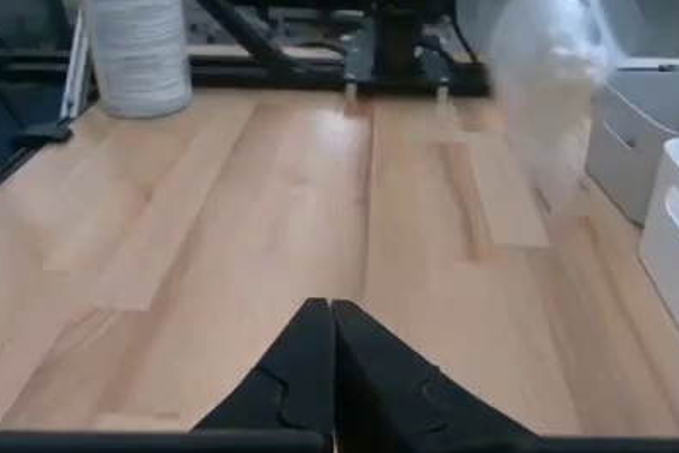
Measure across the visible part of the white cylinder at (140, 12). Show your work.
Actual span: about 10.1 cm
Edge pixels: (84, 18), (181, 8)
Apparent span = sqrt((181 - 84)^2 + (18 - 8)^2) = 98 px
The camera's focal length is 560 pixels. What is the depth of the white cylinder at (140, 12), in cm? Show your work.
Depth = focal length * actual span / apparent span = 560 * 10.1 / 98 = 57.7 cm
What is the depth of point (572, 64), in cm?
22.6
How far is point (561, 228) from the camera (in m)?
0.428
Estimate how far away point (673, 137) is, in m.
0.374
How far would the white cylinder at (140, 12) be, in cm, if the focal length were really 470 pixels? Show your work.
Depth = focal length * actual span / apparent span = 470 * 10.1 / 98 = 48.4 cm
